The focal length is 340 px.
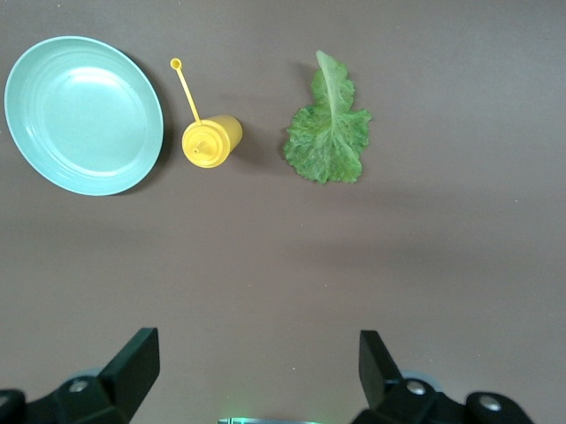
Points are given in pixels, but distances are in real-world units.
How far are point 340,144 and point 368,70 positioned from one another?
103mm

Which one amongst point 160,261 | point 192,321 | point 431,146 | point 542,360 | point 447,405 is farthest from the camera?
point 542,360

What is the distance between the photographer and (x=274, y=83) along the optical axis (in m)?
0.451

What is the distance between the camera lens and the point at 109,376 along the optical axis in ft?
0.371

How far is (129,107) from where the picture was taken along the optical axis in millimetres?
450

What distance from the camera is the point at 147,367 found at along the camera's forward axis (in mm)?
137

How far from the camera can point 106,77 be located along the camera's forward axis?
0.438m

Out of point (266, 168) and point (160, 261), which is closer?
point (266, 168)

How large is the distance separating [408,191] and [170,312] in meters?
0.417

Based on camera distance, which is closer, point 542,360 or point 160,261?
point 160,261

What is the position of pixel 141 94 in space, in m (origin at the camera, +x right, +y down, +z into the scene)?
(-0.186, -0.155, 0.440)

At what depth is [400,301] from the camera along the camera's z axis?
1.823 ft

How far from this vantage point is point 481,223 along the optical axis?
20.34 inches

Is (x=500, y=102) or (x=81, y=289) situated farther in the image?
(x=81, y=289)

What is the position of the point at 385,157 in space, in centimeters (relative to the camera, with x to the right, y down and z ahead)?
(14.1, -7.9, 48.4)

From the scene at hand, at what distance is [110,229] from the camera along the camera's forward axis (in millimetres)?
508

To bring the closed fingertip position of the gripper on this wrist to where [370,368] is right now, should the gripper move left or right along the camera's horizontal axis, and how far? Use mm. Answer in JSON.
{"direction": "right", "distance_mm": 43}

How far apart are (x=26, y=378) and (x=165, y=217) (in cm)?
39.7

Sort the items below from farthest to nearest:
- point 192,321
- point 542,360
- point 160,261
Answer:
point 542,360 → point 192,321 → point 160,261

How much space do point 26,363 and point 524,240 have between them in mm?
842

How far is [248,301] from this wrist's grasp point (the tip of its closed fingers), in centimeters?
39.7

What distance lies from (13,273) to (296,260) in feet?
1.443

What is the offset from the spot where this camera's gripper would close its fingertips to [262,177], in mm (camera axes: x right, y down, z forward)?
(-22, -112, 325)

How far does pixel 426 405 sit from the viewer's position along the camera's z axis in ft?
0.317

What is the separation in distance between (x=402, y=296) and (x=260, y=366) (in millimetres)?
269

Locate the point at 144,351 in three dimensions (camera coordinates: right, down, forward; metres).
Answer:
(-0.056, 0.055, 0.135)

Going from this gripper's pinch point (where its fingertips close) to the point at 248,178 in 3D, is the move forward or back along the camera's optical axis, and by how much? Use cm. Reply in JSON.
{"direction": "forward", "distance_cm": 32.5}
